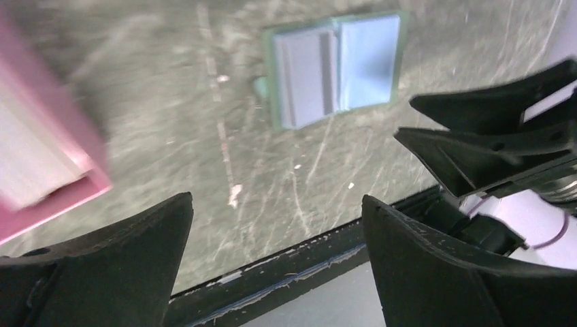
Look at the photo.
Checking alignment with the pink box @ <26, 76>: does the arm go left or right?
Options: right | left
left
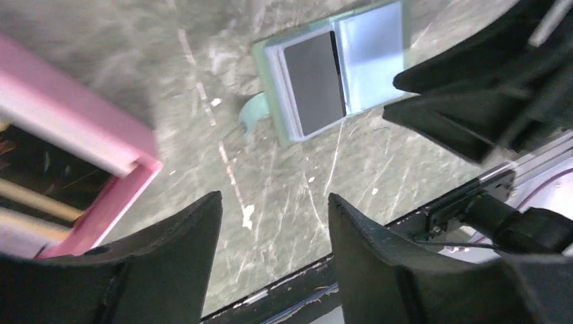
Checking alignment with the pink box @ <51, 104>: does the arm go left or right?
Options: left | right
left
